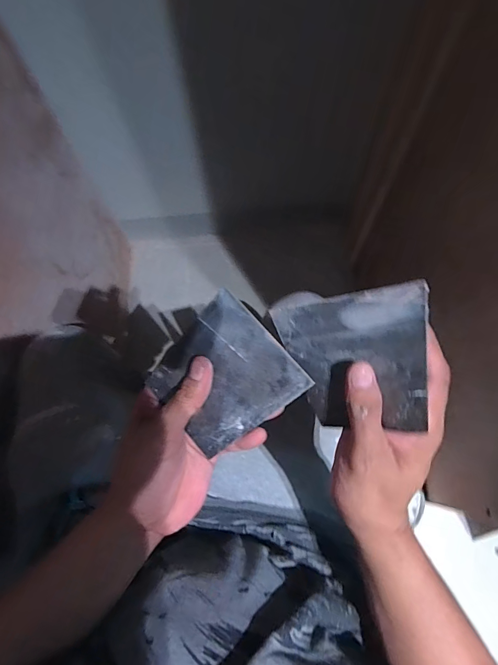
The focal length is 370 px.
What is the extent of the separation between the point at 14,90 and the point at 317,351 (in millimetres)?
627

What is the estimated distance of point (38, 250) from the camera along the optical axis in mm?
613

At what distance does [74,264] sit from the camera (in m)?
0.721

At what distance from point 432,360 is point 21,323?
557mm

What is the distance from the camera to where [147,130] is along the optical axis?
758 mm

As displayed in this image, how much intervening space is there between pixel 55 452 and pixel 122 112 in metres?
0.626

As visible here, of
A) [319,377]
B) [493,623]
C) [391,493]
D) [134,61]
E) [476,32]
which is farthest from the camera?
[493,623]

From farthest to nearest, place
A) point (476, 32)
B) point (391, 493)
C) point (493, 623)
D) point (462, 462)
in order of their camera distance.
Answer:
point (493, 623)
point (462, 462)
point (476, 32)
point (391, 493)

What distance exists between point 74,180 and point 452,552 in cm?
117.5

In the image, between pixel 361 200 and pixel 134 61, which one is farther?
pixel 361 200

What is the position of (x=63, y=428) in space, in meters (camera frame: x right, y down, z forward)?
(-0.224, 0.116, 0.450)

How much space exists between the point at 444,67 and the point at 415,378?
0.519m

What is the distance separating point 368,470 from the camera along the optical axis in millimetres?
243

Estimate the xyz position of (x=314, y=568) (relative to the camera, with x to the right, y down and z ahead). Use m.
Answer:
(0.065, 0.235, 0.372)

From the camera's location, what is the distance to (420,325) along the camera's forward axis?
22.6 centimetres

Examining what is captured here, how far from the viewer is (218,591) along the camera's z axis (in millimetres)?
307

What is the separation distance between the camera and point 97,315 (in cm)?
81.9

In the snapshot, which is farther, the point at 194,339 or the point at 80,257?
the point at 80,257

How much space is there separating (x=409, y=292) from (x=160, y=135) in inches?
28.80

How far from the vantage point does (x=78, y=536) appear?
0.273 meters

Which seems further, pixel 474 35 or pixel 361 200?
pixel 361 200

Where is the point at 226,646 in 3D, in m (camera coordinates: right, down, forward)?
(-0.016, 0.227, 0.269)

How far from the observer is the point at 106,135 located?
2.412ft
